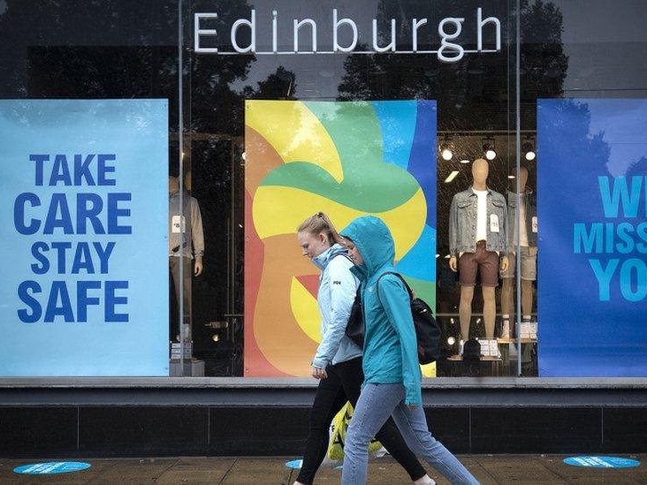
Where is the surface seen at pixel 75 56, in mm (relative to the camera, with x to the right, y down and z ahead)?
(-2317, -1743, 9235)

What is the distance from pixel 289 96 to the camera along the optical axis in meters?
9.23

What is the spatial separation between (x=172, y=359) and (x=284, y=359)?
1032 millimetres

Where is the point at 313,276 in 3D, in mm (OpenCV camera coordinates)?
(-94, 312, 9158)

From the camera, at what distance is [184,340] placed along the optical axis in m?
9.19

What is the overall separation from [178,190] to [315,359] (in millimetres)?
3365

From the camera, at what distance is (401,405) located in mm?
6057

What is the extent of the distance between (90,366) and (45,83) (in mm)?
2671

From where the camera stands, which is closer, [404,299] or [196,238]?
[404,299]

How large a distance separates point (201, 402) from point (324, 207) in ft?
6.91

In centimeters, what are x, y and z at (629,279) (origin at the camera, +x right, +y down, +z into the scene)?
(285, 35, 912)

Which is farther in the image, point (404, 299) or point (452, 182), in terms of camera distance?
point (452, 182)

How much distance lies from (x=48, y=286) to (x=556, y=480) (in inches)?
190

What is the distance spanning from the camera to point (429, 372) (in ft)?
29.8

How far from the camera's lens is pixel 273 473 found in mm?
8053

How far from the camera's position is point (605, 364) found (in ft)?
29.8

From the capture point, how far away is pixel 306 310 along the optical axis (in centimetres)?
916

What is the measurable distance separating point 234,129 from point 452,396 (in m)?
3.18

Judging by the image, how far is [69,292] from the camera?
9.14 m

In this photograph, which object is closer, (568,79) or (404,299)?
(404,299)

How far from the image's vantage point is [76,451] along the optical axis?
28.6 ft
